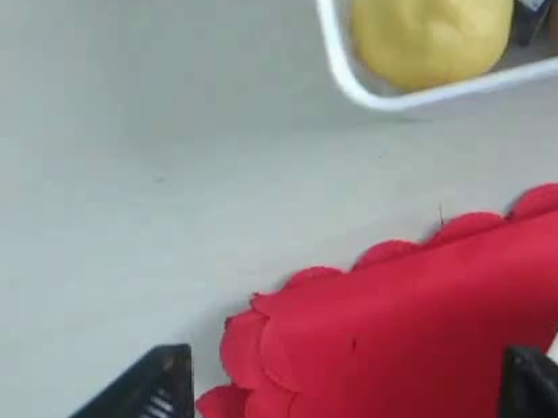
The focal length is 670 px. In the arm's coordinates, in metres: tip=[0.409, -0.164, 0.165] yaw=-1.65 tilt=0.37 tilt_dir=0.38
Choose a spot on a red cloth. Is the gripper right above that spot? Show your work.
Red cloth: at (356, 414)
Spot straight below the gripper: (415, 278)
Gap right in the picture ~ -0.027 m
Gap up in the picture ~ -0.061 m
Picture right, in the arm's axes = (cos(yaw), sin(yaw)) = (cos(-1.65), sin(-1.65)) = (-0.079, -0.997)
Picture up, in the arm's axes = (-sin(yaw), cos(yaw)) = (0.997, -0.079)
Move = gap right * picture right + gap up * picture up = -0.027 * (-0.079, -0.997) + (-0.061) * (0.997, -0.079) = (-0.059, 0.032) m
Target = tip + move = (0.409, -0.164) + (-0.059, 0.032) = (0.350, -0.132) m
Length of the move = sqrt((-0.059)**2 + 0.032**2) = 0.067 m
Lined up (within 0.02 m)? 0.067 >= 0.02, so no
